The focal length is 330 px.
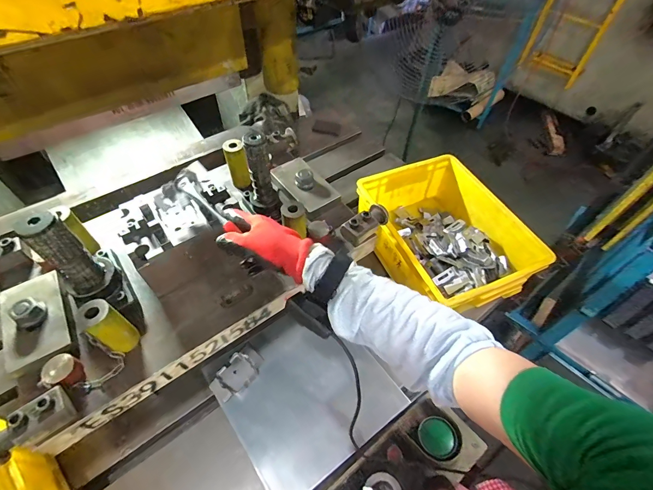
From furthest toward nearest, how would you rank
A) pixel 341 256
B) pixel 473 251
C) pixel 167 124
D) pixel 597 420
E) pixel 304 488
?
1. pixel 167 124
2. pixel 473 251
3. pixel 304 488
4. pixel 341 256
5. pixel 597 420

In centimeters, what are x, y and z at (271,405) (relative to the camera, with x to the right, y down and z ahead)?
(-9.3, 27.4, 56.5)

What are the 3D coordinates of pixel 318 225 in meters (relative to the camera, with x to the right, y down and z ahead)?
(-0.015, -0.037, 0.617)

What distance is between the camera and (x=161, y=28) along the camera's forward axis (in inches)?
10.82

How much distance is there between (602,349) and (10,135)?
4.212 feet

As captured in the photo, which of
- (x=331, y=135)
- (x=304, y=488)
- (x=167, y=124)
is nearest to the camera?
(x=304, y=488)

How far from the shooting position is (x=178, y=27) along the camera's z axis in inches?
11.05

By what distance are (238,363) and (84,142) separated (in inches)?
37.94

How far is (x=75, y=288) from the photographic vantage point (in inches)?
19.53

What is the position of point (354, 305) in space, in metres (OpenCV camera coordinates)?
(0.033, 0.072, 0.389)

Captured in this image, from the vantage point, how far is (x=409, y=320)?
37.1cm

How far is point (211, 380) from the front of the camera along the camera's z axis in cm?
58.7

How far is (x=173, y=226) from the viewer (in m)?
0.52

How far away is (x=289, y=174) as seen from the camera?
0.70 meters

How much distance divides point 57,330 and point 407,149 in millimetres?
2201

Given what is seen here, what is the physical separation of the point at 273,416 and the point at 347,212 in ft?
1.30

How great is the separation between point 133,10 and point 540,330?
1.15 metres

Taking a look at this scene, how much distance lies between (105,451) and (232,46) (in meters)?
0.63

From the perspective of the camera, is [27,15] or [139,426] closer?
[27,15]

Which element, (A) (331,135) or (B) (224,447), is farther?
(A) (331,135)

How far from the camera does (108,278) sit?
519 mm

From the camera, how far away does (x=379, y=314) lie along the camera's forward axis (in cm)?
37.8
